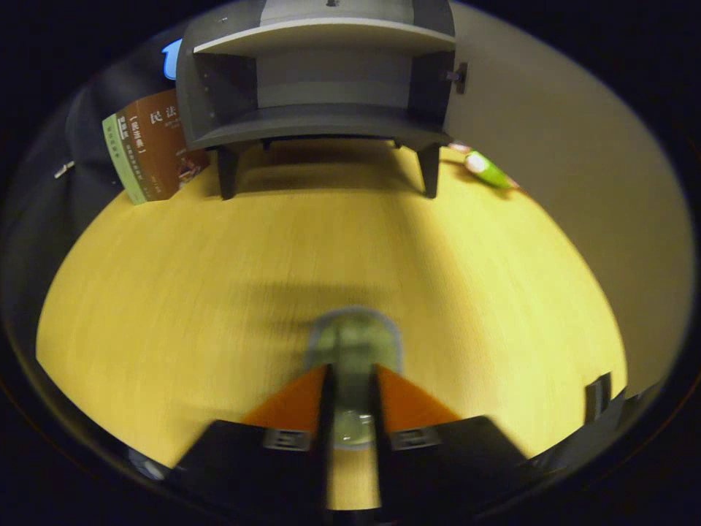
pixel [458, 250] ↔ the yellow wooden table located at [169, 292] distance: 0.370 meters
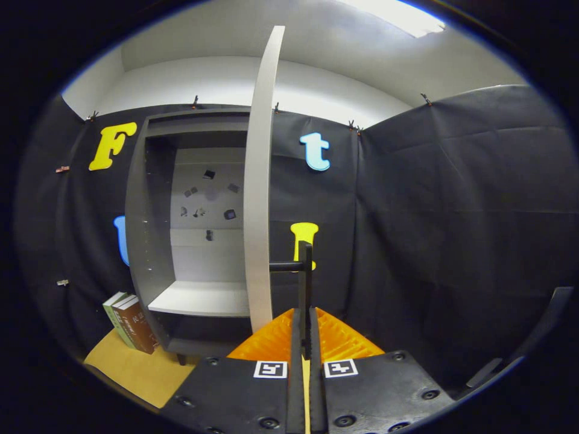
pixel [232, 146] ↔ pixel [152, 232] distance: 0.449 meters
